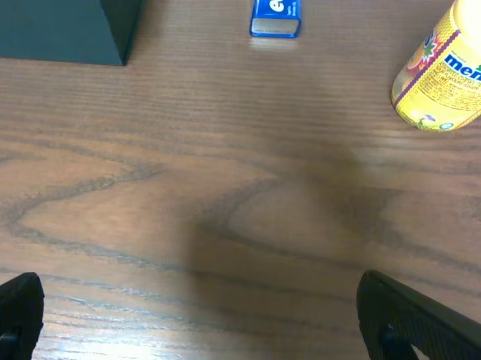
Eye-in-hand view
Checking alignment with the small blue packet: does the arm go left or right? Right
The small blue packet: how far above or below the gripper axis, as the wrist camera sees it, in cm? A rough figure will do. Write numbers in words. Up: eight centimetres
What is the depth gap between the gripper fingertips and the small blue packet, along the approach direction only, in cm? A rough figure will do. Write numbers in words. Twenty-one centimetres
